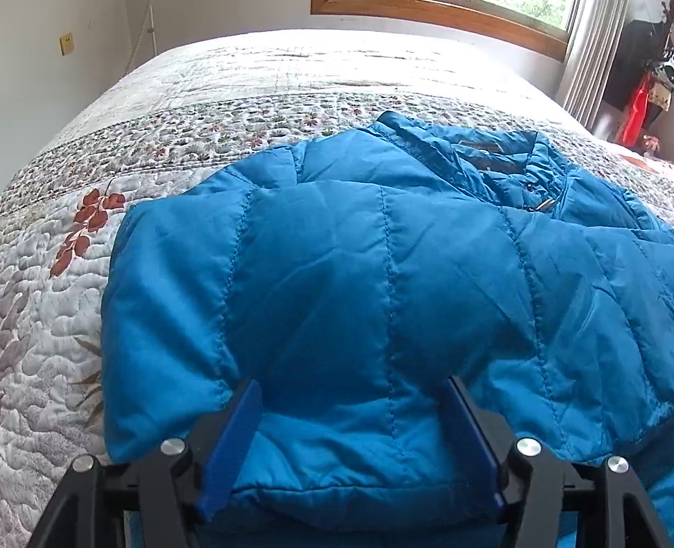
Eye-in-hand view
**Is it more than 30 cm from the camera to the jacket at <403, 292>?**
no

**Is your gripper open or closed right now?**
It is open.

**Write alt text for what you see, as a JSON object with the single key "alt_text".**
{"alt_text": "A folded blue quilted jacket lies on a bed with a floral patterned quilt, with two dark gripper fingers in the foreground and a wood-framed window behind."}

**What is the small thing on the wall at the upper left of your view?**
It is a small yellowish plate on the wall, like an outlet or switch cover.

